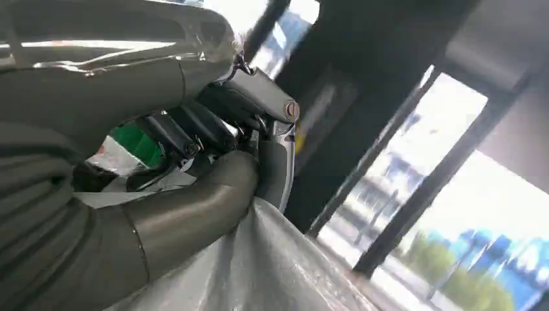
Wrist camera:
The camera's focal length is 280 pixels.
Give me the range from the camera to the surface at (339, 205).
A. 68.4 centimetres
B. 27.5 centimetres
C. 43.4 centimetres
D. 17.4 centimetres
B. 27.5 centimetres
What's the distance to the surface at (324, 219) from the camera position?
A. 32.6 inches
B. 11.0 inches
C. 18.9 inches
B. 11.0 inches
